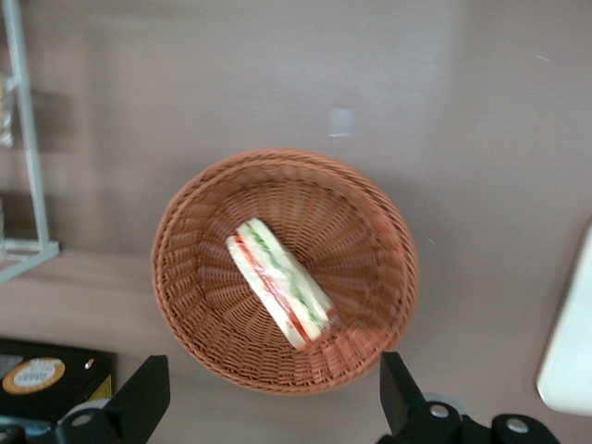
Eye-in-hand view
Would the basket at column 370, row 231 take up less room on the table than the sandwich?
No
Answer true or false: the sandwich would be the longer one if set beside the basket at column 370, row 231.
False
